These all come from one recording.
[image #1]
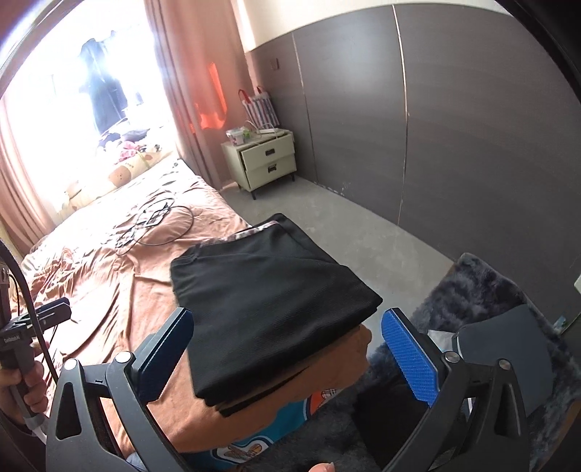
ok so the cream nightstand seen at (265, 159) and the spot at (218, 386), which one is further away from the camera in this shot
cream nightstand seen at (265, 159)
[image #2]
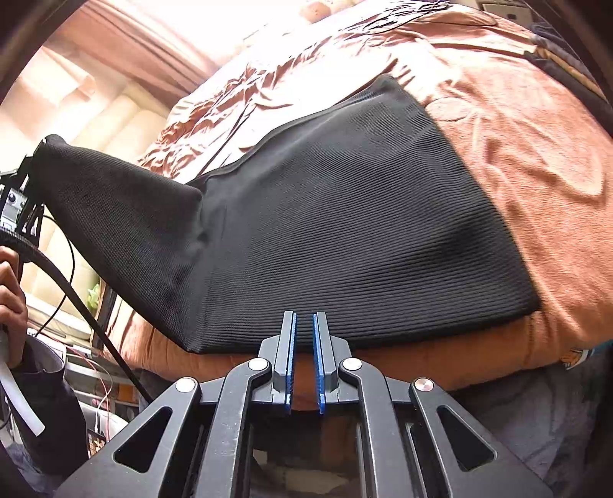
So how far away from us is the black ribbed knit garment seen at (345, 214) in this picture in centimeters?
17.7
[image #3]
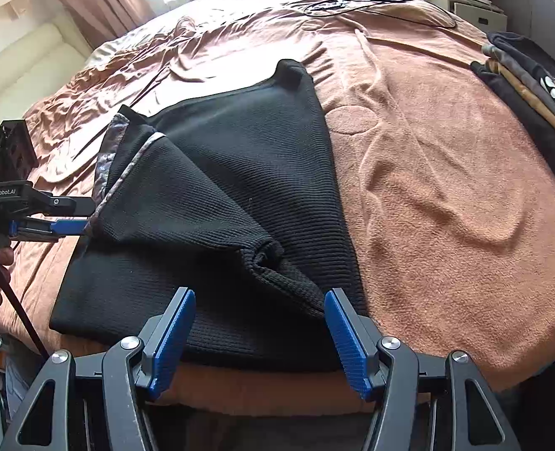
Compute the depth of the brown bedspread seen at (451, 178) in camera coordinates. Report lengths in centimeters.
17.3
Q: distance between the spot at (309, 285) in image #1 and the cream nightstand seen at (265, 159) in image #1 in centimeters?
153.1
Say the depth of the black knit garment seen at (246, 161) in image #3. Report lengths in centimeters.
20.6
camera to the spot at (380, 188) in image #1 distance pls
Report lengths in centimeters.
136.5
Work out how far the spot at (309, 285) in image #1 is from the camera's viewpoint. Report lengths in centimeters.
38.5
